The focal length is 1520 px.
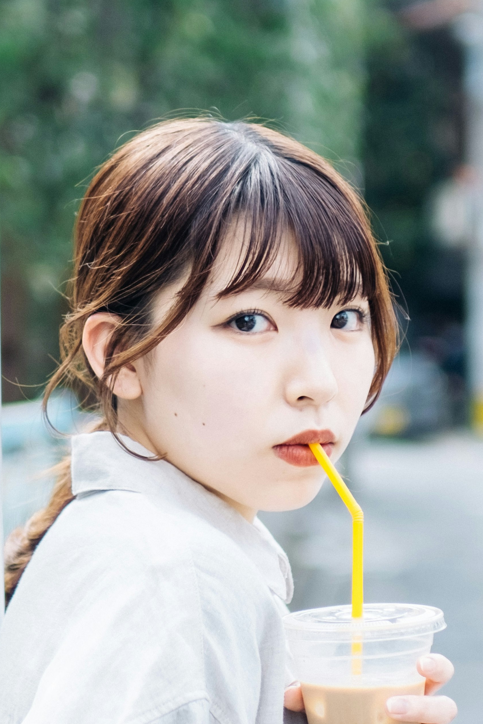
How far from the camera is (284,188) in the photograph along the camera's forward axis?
1.30 meters

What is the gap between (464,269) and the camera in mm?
29035

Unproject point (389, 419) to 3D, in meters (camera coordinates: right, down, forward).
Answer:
(2.40, 0.93, 24.56)

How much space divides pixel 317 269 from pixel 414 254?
2737 centimetres

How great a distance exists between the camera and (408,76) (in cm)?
2867

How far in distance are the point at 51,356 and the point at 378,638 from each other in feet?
24.9

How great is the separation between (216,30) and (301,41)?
0.73 meters

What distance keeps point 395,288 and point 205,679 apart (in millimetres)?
1222

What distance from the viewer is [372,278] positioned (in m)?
1.36

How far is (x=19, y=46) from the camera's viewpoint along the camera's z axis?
8927 millimetres

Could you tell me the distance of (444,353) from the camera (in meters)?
28.3

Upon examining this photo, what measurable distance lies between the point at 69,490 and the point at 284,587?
22cm

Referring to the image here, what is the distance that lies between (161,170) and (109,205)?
0.07 meters

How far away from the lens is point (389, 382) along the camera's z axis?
87.0 ft

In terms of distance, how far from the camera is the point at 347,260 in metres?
1.32

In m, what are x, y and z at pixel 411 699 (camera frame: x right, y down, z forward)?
(0.14, 0.28, 1.25)

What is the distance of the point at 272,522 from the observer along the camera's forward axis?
8702 mm

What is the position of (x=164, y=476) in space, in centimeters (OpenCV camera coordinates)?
(-6, 10, 130)
